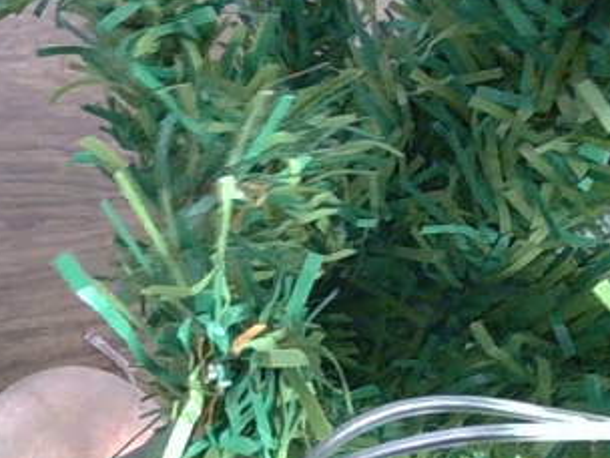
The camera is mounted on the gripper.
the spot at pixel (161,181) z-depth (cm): 9.9
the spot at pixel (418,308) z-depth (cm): 15.1
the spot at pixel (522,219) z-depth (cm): 12.8
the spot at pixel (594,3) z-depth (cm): 8.8
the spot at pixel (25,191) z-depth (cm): 37.4
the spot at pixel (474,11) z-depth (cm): 10.3
